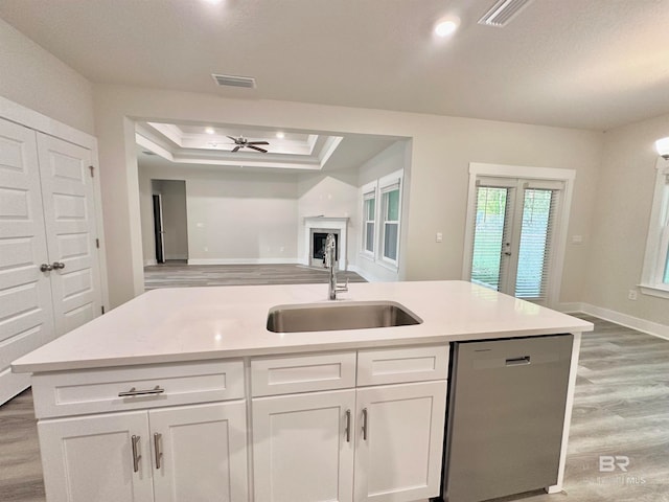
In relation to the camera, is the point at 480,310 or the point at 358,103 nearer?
the point at 480,310

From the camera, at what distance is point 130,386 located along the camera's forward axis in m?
1.00

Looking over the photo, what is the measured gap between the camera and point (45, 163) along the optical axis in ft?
7.57

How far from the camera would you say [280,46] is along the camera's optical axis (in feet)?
7.49

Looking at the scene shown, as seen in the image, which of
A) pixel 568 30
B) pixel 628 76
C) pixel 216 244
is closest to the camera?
pixel 568 30

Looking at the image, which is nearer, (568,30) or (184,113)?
(568,30)

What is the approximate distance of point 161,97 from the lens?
304cm

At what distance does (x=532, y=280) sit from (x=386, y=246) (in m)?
2.41

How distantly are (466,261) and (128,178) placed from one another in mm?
4264

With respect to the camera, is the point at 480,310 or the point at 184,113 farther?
the point at 184,113

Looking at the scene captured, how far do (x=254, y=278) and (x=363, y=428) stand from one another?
208 inches

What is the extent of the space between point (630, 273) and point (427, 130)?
10.9ft

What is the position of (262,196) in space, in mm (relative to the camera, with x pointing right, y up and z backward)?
(-1989, 1524, -7926)

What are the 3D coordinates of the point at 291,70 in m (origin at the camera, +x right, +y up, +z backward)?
(-0.40, 1.66, -2.63)

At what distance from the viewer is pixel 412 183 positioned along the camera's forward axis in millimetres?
3689

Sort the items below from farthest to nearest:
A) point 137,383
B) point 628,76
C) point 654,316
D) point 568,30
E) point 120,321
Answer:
point 654,316 > point 628,76 > point 568,30 > point 120,321 > point 137,383

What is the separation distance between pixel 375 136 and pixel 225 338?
322 centimetres

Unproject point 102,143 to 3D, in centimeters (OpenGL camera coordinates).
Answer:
(-244, 113, -301)

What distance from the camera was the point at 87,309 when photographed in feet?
9.26

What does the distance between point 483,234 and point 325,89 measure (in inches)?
111

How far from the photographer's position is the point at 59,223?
2457 millimetres

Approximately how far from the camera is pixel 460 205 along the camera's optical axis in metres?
3.84

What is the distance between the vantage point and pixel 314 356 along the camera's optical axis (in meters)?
1.14
